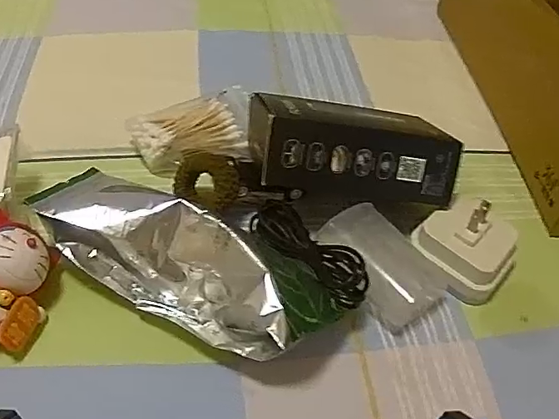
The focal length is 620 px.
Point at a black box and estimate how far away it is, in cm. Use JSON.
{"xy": [324, 148], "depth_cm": 36.5}
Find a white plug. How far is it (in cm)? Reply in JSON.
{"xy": [463, 242], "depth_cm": 37.3}
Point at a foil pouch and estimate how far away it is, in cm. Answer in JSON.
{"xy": [186, 268], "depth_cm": 34.0}
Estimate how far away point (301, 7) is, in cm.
60.5
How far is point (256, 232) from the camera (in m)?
0.394
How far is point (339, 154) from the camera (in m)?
0.368
